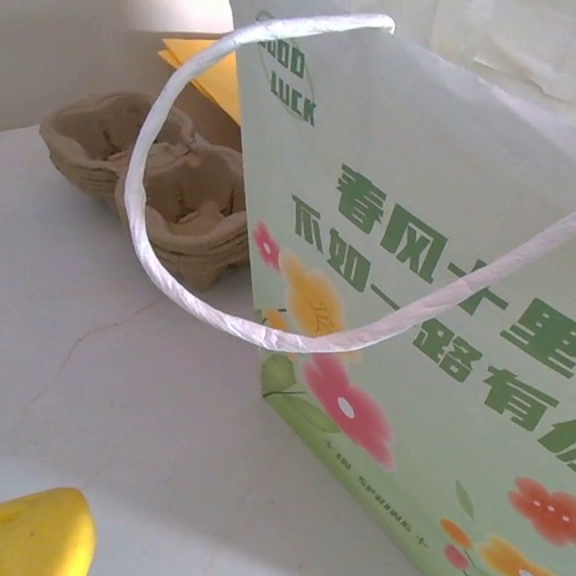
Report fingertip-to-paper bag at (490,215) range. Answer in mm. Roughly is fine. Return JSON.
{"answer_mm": 73}
